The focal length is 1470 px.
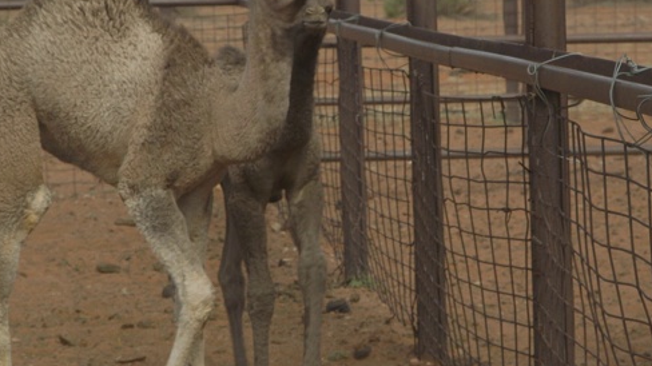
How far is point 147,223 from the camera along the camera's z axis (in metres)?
5.06

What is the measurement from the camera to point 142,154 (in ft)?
16.6

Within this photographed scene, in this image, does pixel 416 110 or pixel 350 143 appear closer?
pixel 416 110

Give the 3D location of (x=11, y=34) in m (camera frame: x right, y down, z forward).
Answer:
(-1.15, -0.55, 5.43)

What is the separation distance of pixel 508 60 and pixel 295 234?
1.53 meters

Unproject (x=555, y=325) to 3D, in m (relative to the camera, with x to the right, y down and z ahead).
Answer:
(0.72, 0.45, 4.61)

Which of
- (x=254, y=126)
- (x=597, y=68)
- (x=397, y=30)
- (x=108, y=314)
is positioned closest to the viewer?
(x=597, y=68)

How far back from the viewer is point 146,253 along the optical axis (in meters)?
9.04

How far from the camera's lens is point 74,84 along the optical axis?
527 cm

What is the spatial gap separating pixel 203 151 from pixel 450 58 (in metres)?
0.96

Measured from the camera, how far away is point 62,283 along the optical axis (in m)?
8.35

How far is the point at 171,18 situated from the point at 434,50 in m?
1.01

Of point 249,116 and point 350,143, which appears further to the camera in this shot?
point 350,143

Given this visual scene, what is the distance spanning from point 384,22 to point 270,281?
143 centimetres

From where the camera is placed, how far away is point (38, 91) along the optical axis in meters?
5.30

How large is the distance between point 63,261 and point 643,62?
1009 centimetres

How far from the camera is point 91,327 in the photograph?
7.44 meters

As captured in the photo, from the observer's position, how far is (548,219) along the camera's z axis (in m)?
4.61

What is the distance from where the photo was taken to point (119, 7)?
212 inches

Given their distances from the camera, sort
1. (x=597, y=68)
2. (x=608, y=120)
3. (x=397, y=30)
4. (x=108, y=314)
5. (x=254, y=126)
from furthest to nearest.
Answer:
(x=608, y=120) → (x=108, y=314) → (x=397, y=30) → (x=254, y=126) → (x=597, y=68)

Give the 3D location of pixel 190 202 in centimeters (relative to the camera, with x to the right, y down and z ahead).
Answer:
(-51, 7, 550)

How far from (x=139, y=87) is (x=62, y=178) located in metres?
6.41

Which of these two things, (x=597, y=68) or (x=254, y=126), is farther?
(x=254, y=126)
